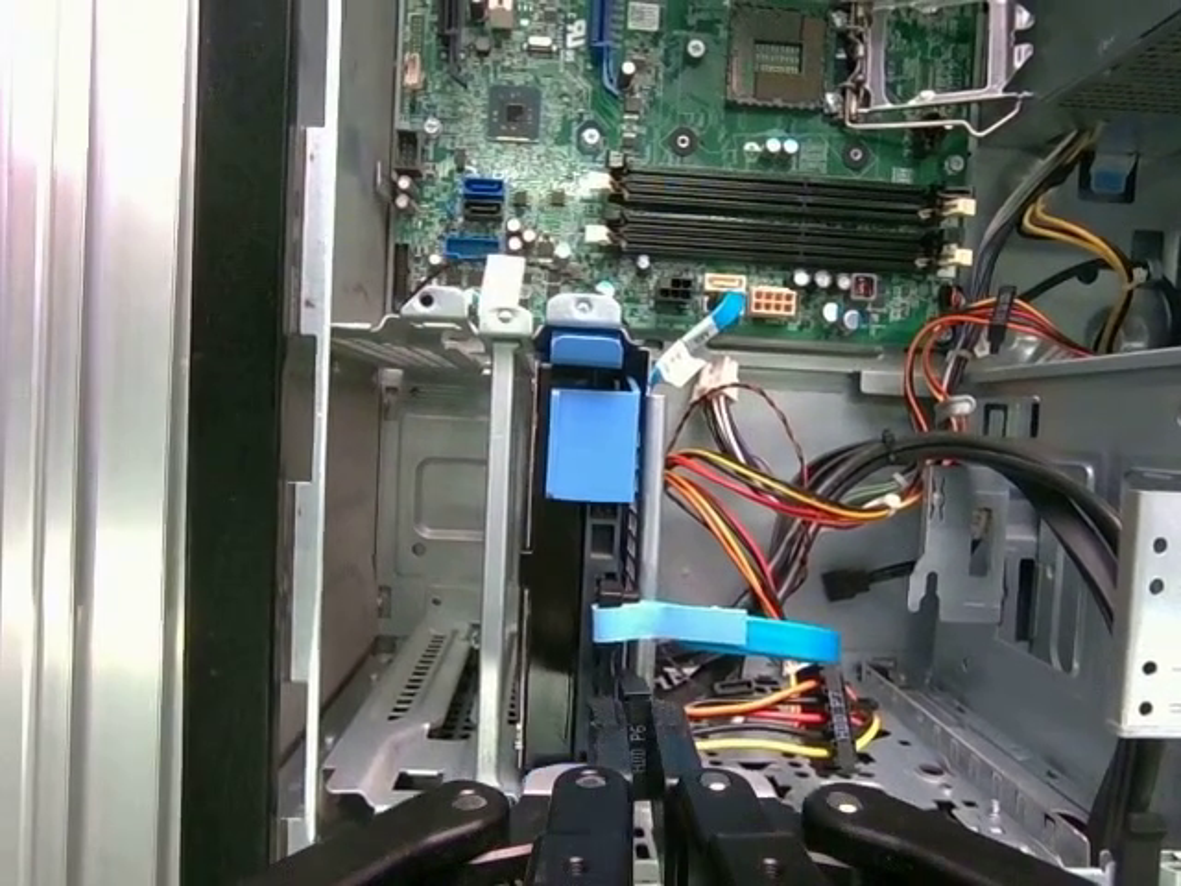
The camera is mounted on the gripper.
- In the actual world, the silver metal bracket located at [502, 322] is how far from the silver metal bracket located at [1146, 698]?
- Around 179 mm.
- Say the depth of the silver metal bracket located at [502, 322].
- Around 169 mm.
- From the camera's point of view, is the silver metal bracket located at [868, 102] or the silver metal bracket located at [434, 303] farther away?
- The silver metal bracket located at [868, 102].
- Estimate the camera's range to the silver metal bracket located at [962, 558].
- Around 277 mm.
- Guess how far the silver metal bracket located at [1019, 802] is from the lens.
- Around 209 mm.
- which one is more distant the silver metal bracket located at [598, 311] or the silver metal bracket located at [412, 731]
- The silver metal bracket located at [412, 731].
